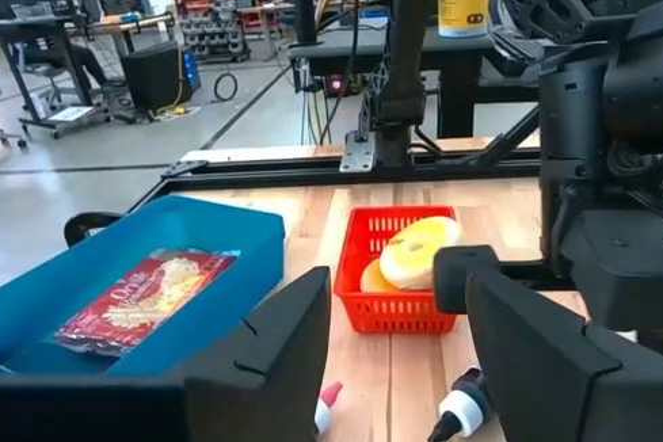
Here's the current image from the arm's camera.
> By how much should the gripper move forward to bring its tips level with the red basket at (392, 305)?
8.9 in
